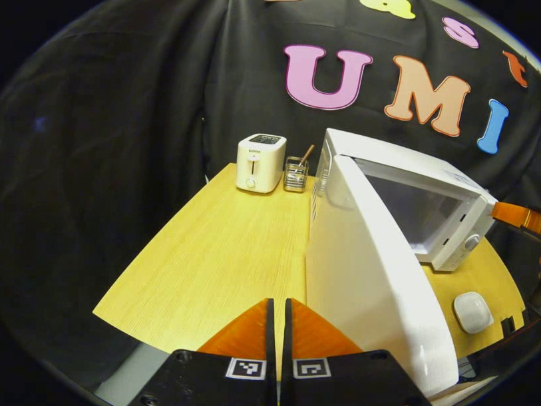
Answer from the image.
- From the camera, how far is point 303,309? Roughly is fine. Write numbers in words.
- twelve centimetres
- Which has the lower depth value, point 129,230 or point 316,282?
- point 316,282
- Estimate the camera's range to point 257,74. Roughly is fine. Write numbers in words.
- seventy centimetres
- Give the depth of point 414,76 relative to the camera. Roughly is fine. Write numbers in words.
- fifty centimetres
- Tell me how far it is between point 303,309 and point 330,215. Roughly is fine. Write numbers in words.
- nineteen centimetres
- Is the distance from the camera to point 277,212 smaller than the distance from the camera to point 330,215?
- no
- What's the straight distance from point 277,212 over to point 316,282? Roughly is fine. Write numbers in words.
- thirty-one centimetres
